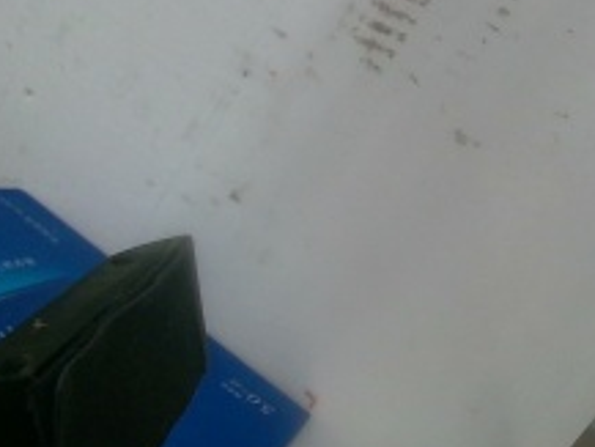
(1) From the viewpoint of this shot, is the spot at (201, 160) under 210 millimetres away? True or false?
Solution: false
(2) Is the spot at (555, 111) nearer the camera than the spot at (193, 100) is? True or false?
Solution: true
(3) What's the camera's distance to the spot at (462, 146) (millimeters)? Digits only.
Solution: 340
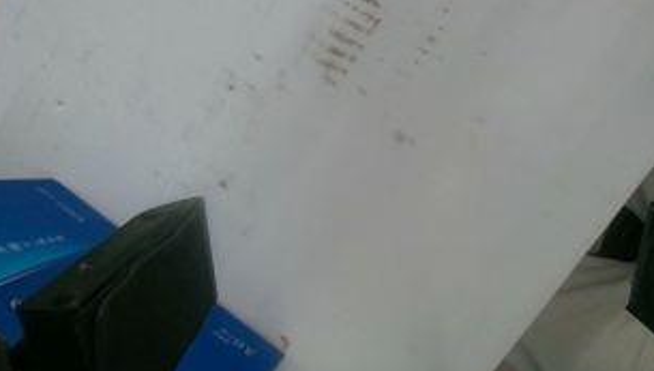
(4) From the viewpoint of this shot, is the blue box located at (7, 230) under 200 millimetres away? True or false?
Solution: false
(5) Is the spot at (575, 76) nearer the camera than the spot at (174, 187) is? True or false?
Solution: true
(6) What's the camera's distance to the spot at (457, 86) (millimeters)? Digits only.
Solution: 338
